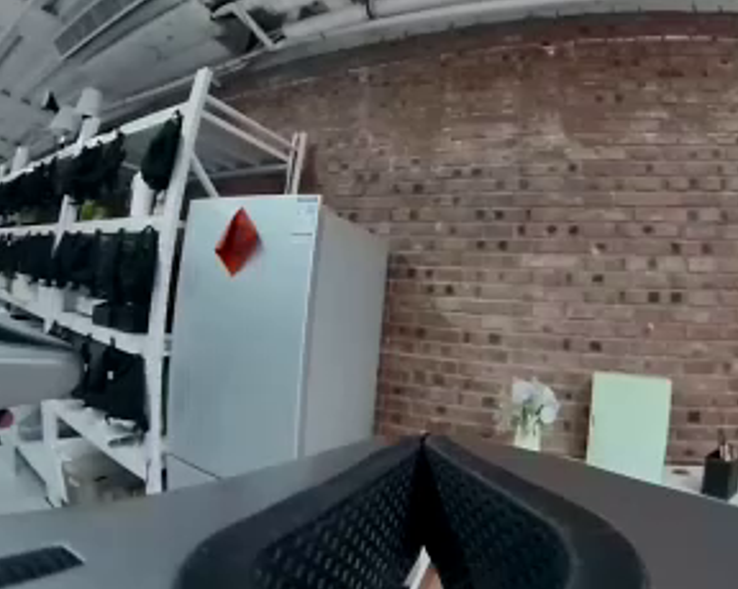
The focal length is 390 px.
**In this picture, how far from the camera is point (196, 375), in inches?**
45.5

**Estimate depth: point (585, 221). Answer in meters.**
1.213

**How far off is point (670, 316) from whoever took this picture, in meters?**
1.076

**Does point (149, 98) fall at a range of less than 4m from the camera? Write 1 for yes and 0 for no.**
1

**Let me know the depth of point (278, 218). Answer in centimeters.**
105.6

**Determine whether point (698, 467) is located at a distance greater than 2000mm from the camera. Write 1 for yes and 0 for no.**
0

